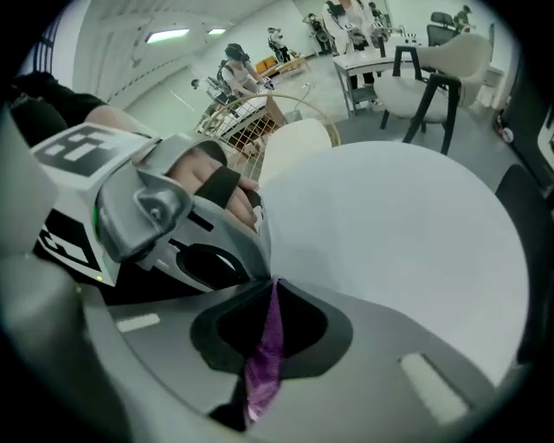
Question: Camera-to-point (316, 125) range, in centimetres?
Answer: 50.3 centimetres

